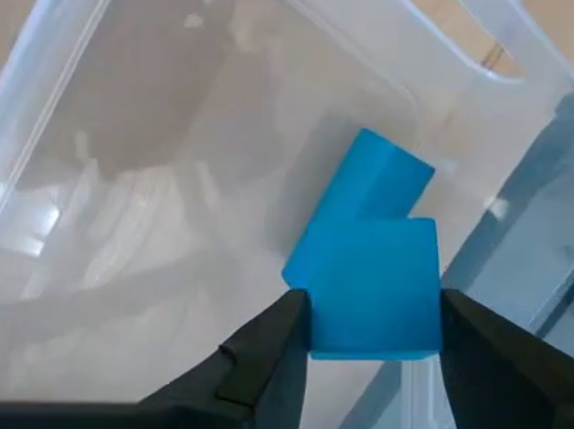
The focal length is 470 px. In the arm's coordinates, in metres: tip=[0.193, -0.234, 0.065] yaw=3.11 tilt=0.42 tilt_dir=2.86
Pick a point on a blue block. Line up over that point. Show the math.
Blue block: pixel (367, 272)
Spot straight below the gripper: (377, 314)
Offset right in the picture ≈ -0.002 m
Offset up in the picture ≈ 0.012 m
Picture right, in the arm's axes = (cos(yaw), sin(yaw)) = (cos(3.11), sin(3.11)) = (-1.000, 0.032)
Picture up, in the arm's axes = (-sin(yaw), cos(yaw)) = (-0.032, -1.000)
Move = offset right * picture right + offset up * picture up = -0.002 * (-1.000, 0.032) + 0.012 * (-0.032, -1.000) = (0.002, -0.012) m
Goal = tip + move = (0.193, -0.234) + (0.002, -0.012) = (0.195, -0.246) m
Distance to move = sqrt(0.002^2 + (-0.012)^2) = 0.012 m
Lined up before moving (within 0.02 m)? 0.012 < 0.02, so yes
